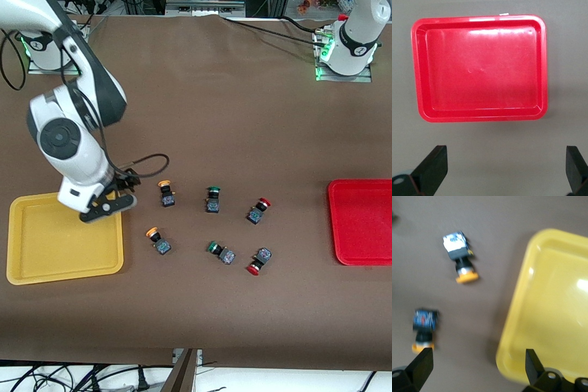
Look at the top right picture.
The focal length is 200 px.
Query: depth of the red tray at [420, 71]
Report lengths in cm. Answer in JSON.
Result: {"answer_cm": 50.2}
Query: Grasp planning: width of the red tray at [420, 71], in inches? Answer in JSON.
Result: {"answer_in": 13.0}
